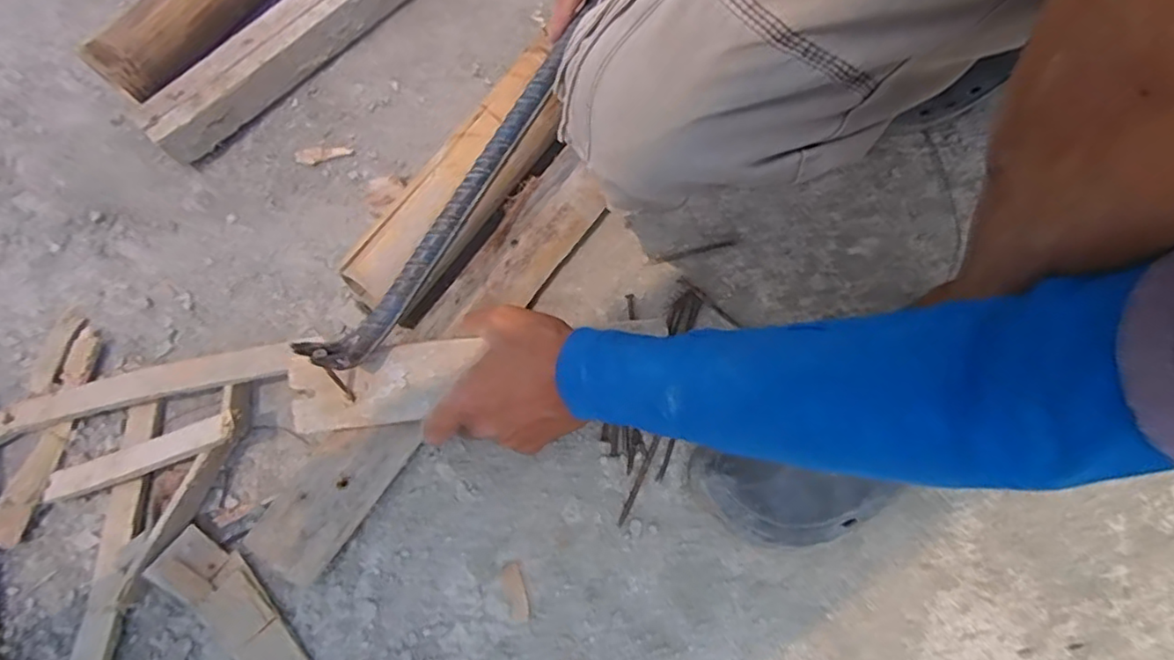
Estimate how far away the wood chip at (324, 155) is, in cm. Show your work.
Edges: (294, 160), (352, 148)
True span ≈ 5.5 cm
Apparent span = √((352 − 294)² + (160 − 148)²) = 59 px
Focal length ≈ 610 px
Depth = focal length × true span / apparent span = 610 × 5.5 / 59 = 56.9 cm
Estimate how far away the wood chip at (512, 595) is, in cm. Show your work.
Edges: (507, 563), (523, 621)
True span ≈ 4.6 cm
Apparent span = √((523 − 507)² + (621 − 563)²) = 60 px
Depth = focal length × true span / apparent span = 610 × 4.6 / 60 = 46.8 cm
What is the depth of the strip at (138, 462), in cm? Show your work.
Edges: (45, 493), (234, 425)
True span ≈ 15.5 cm
Apparent span = √((234 − 45)² + (493 − 425)²) = 201 px
Depth = focal length × true span / apparent span = 610 × 15.5 / 201 = 47.0 cm
